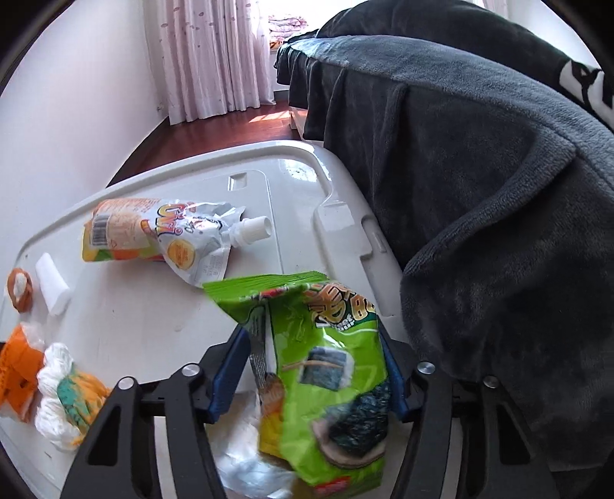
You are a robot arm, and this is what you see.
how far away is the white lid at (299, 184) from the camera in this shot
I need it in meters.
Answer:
~0.210 m
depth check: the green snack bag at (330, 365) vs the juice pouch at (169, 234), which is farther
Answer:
the juice pouch
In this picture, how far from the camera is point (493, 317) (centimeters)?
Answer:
~7.9 cm
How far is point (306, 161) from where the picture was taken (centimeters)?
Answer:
~23.4 cm
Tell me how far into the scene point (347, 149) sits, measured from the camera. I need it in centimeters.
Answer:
~22.8 cm
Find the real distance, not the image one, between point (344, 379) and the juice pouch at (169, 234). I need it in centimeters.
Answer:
~13.4 cm
